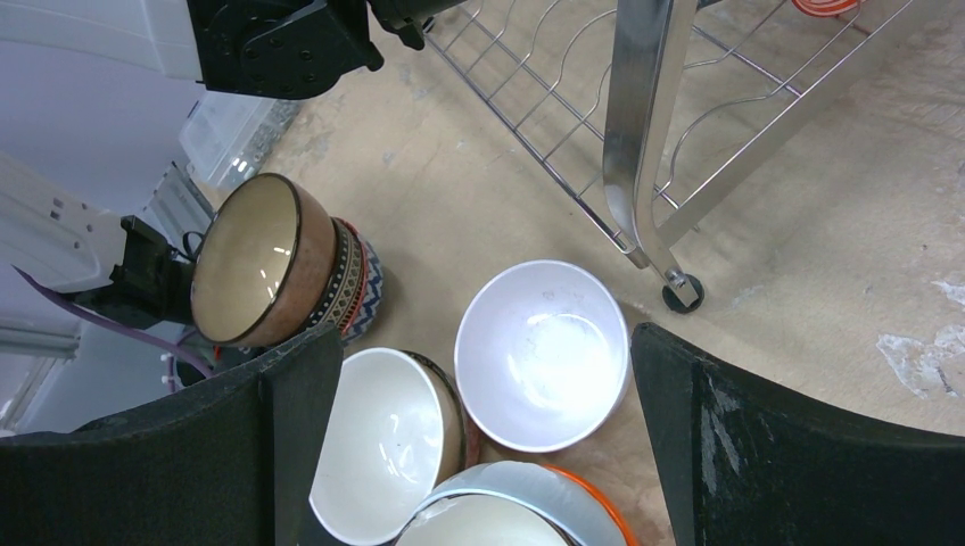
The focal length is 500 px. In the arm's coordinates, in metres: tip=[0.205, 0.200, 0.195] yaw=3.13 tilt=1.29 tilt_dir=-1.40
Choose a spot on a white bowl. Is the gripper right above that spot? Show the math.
White bowl: pixel (541, 340)
Going straight down, the gripper lands at: (625, 384)
Error right in the picture ≈ -0.066 m
Error up in the picture ≈ 0.039 m
Picture right, in the arm's axes = (cos(yaw), sin(yaw)) = (cos(3.13), sin(3.13)) = (-1.000, 0.012)
Picture up, in the arm's axes = (-sin(yaw), cos(yaw)) = (-0.012, -1.000)
Move = error right × picture right + error up × picture up = -0.066 × (-1.000, 0.012) + 0.039 × (-0.012, -1.000) = (0.066, -0.040) m
Target = tip + move = (0.205, 0.200) + (0.066, -0.040) = (0.271, 0.160) m
Length of the move = √(0.066² + (-0.040)²) = 0.077 m
Lined up (within 0.02 m)? 0.077 ≥ 0.02, so no
